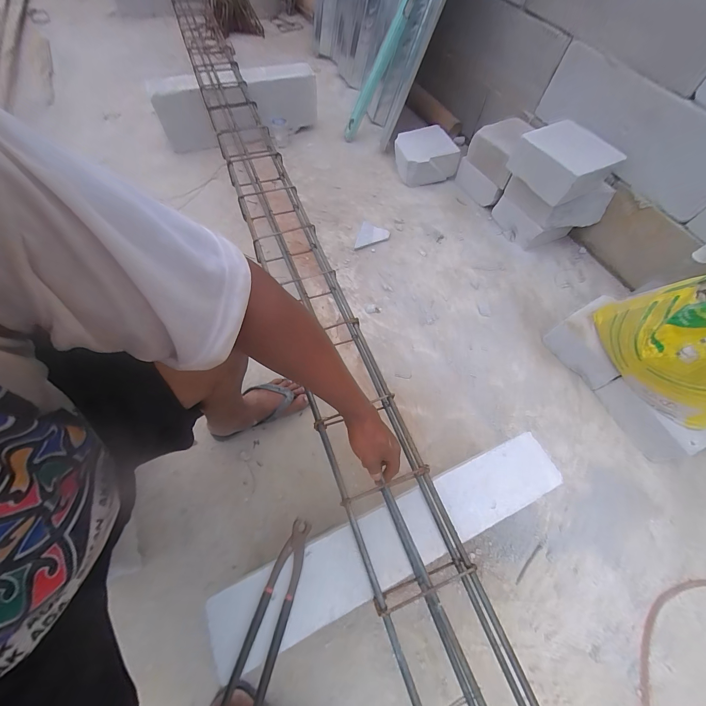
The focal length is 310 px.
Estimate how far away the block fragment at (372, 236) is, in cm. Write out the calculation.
Endpoints: (356, 236), (389, 236)
True size ≈ 11.5 cm
Size in pixels = 389 - 356 = 33 px
Depth = focal length * true size / size in pixels = 310 * 11.5 / 33 = 108.0 cm
